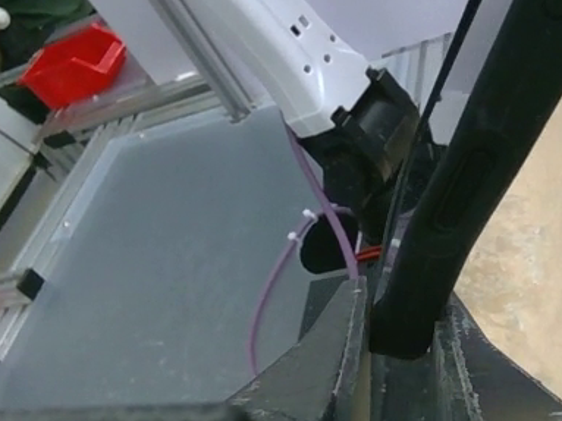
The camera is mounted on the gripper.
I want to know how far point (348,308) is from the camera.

It's 122 mm away.

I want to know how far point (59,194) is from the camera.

It's 975 mm away.

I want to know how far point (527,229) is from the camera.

It's 501 mm away.

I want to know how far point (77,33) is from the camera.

It's 1386 mm away.

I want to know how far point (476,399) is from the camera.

It's 77 mm away.

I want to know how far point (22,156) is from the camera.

It's 3193 mm away.

